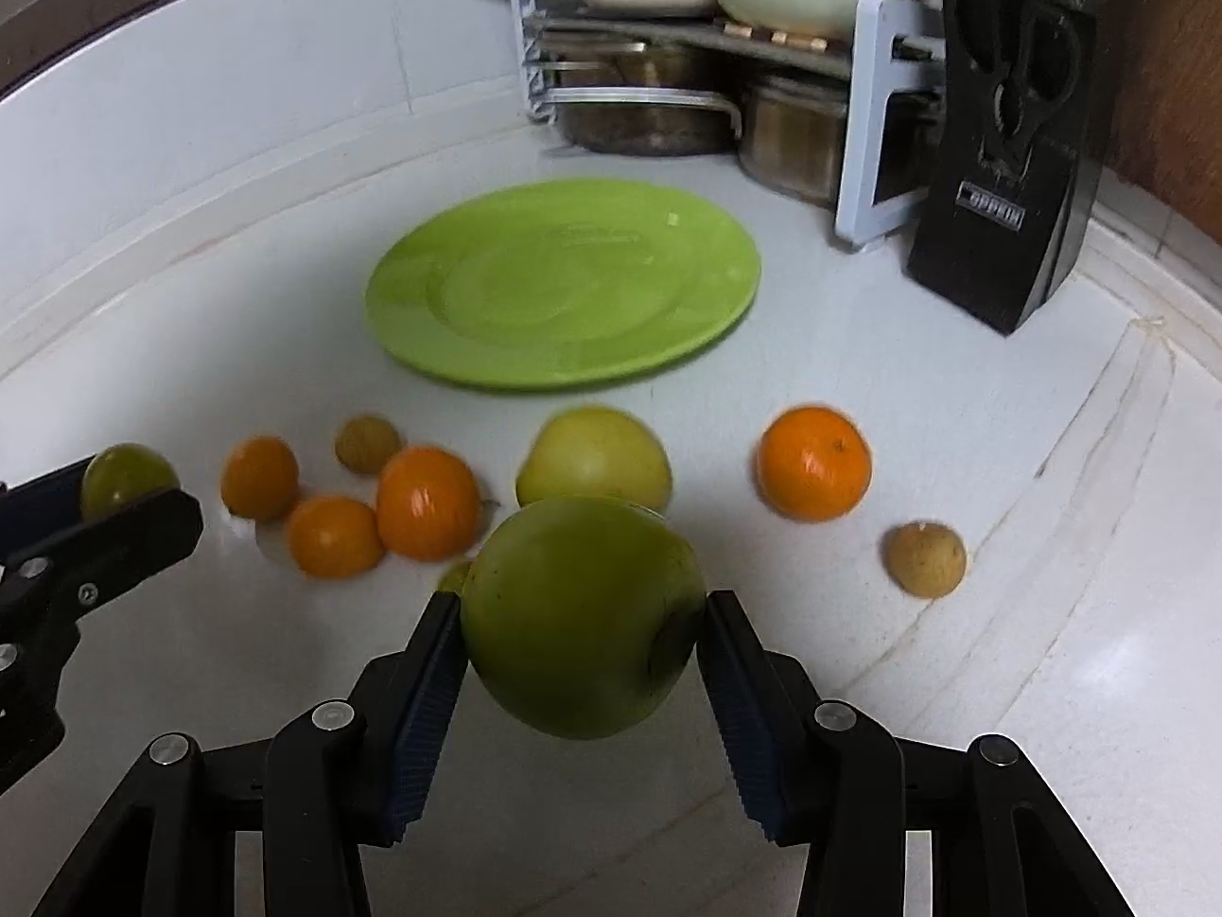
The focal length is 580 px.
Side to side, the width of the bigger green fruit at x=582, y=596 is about 4cm.
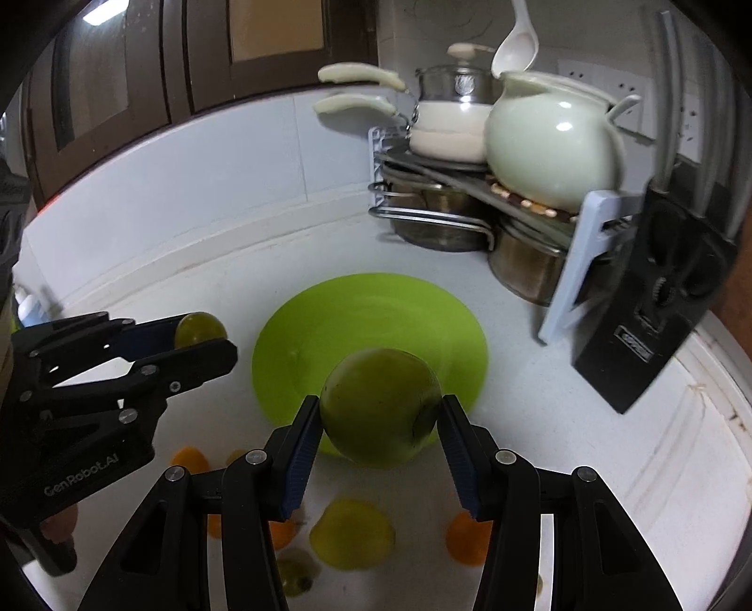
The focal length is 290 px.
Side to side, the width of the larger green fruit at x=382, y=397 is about 4cm.
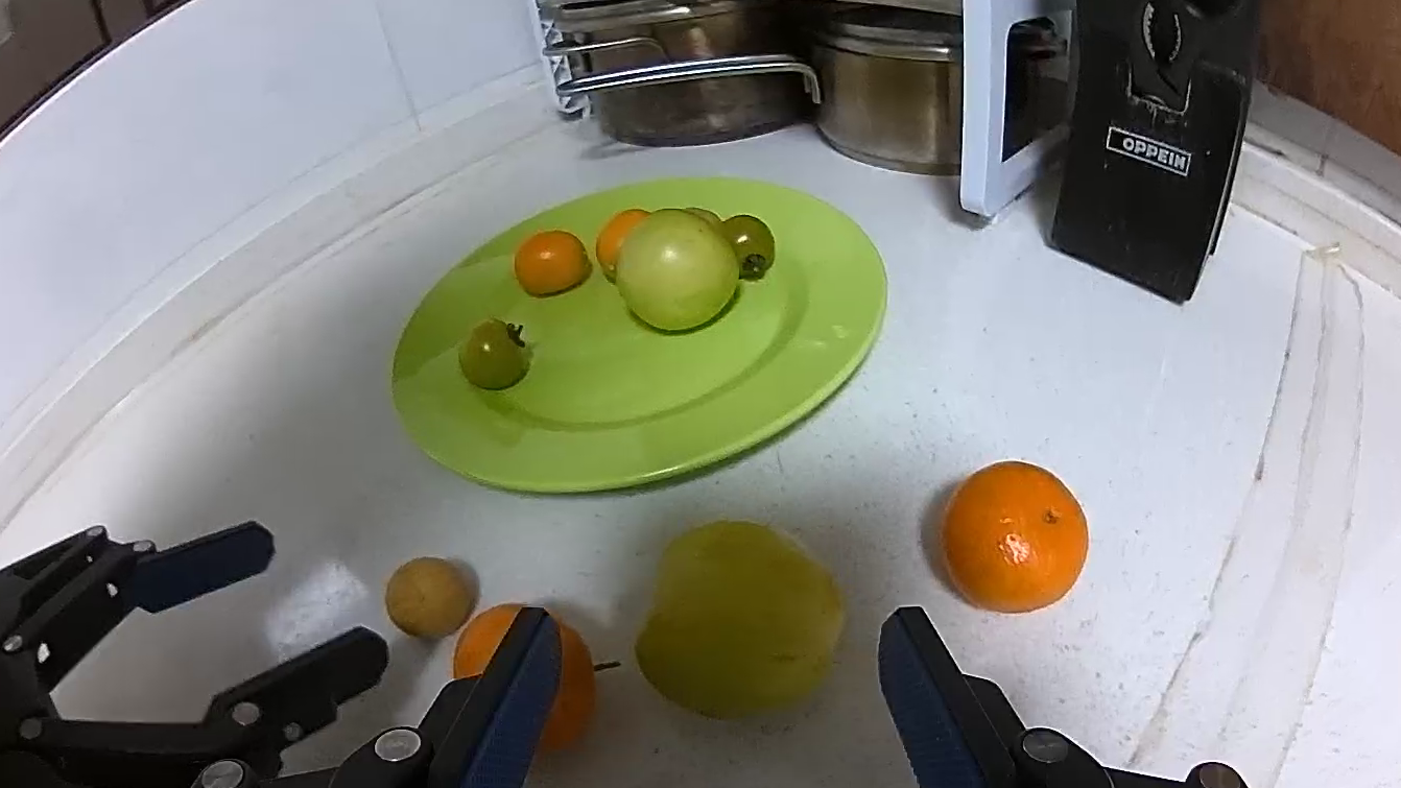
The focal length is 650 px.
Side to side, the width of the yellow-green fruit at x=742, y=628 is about 4cm.
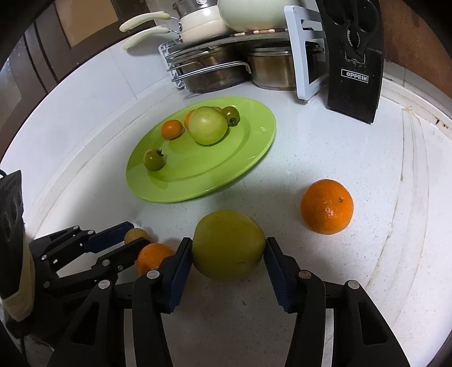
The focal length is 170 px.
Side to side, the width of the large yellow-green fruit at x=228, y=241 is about 4cm.
